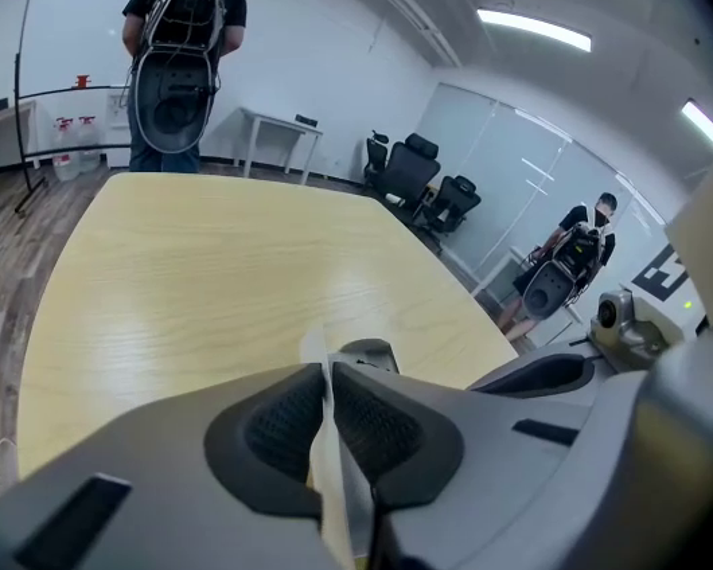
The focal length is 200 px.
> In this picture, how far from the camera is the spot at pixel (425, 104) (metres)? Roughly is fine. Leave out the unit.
2.9
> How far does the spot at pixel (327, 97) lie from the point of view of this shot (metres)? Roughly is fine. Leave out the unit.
2.1
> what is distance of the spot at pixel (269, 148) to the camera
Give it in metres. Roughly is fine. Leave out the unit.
2.3
